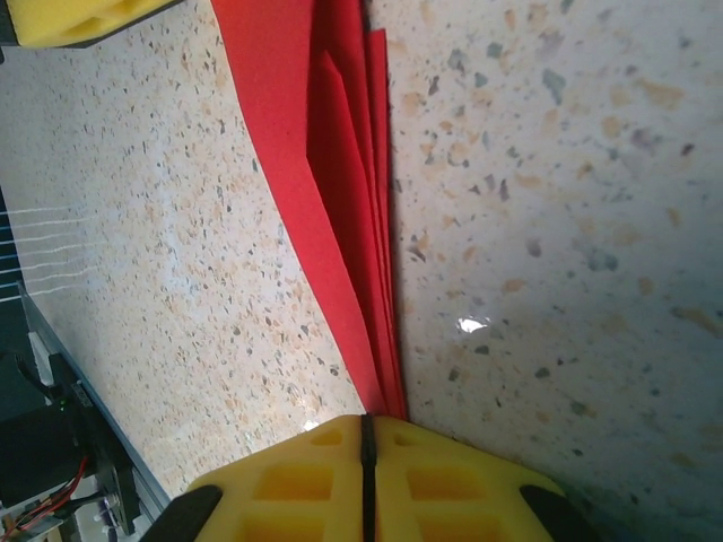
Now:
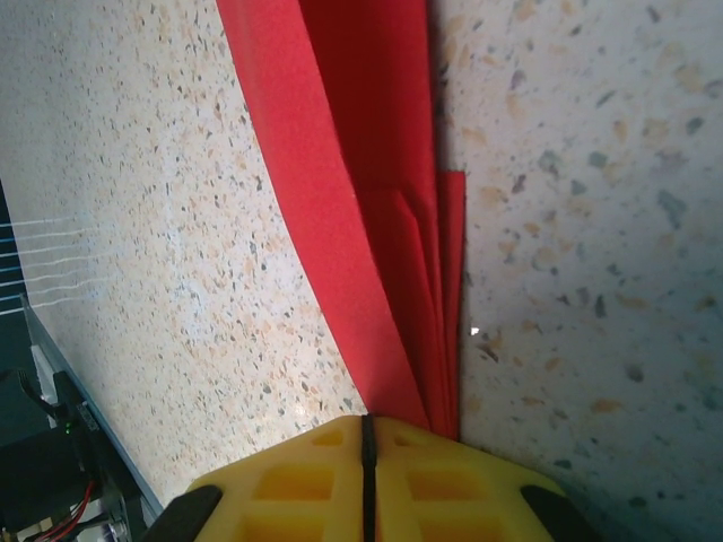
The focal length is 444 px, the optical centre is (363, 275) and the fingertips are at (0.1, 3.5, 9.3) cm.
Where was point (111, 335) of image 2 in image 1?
[106, 318]
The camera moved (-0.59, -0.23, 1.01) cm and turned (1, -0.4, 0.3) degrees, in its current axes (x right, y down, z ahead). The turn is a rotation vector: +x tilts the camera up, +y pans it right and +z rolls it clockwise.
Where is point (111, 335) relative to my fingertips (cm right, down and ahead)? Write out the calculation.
Same point in image 1: (106, 318)
Lens distortion: small
Without the rotation = (106, 318) rotated by (-1, 0.4, -0.3) degrees = (110, 327)
Disparity in y = 327 − 335 = -8 px, too small to triangulate
Depth ≈ 25.4 cm
Right of the camera ≈ -14.6 cm
Down from the camera ≈ 3.5 cm
From the fingertips = (right, down, depth) − fingertips = (-14.6, 3.5, 25.4) − (0.1, 3.5, 9.3) = (-14.7, 0.0, 16.1) cm
Between the fingers? no
